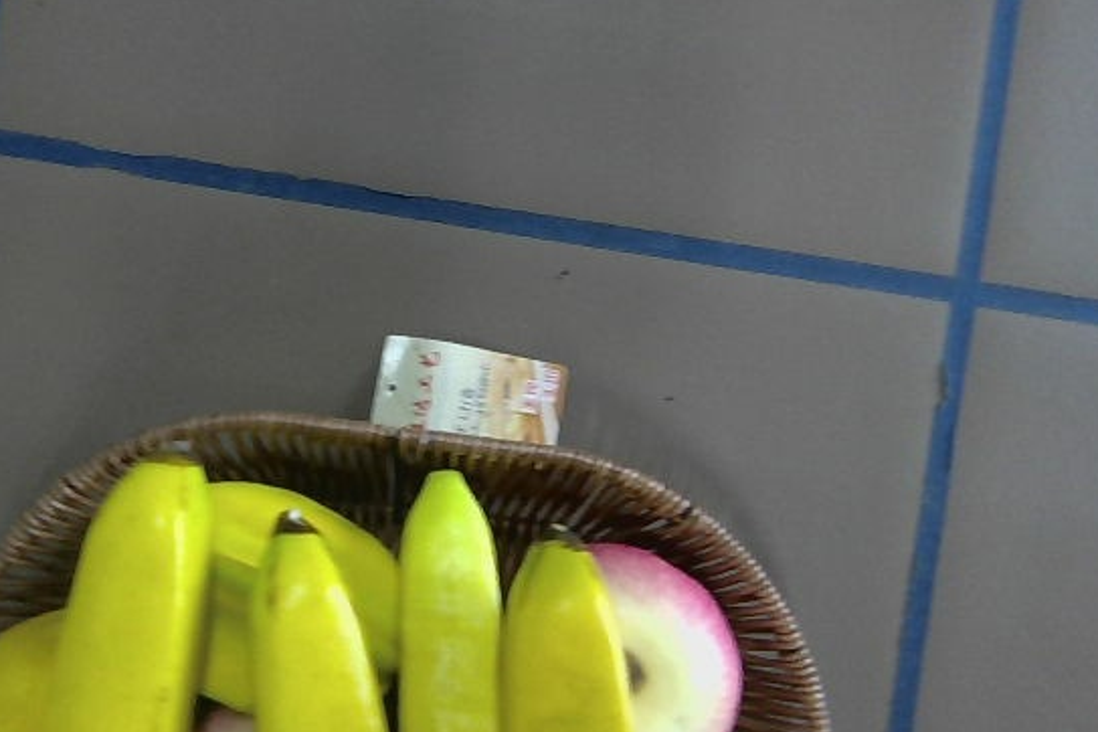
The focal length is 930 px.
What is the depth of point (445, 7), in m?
0.37
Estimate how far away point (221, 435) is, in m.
0.33
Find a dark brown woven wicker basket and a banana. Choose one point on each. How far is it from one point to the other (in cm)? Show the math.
Dark brown woven wicker basket: pixel (364, 470), depth ≈ 33.9 cm
Banana: pixel (567, 712), depth ≈ 26.0 cm
Offset across the image ≈ 8.6 cm
Depth offset = 33.9 - 26.0 = 7.9 cm
Straight-line distance = √(offset across the image² + depth offset²) = √(8.6² + 7.9²) = 11.7 cm
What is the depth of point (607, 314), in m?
0.37
